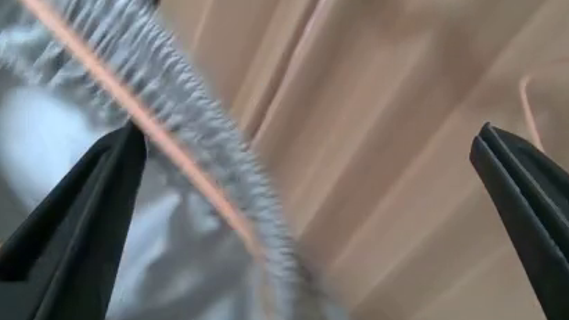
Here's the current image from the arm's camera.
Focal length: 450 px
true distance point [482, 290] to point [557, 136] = 9.9 inches.
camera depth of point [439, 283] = 26.7 inches.
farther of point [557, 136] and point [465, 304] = Point [465, 304].
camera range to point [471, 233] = 24.2 inches.
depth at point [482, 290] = 25.1 inches.
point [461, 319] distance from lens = 26.6 inches.
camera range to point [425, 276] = 27.1 inches.
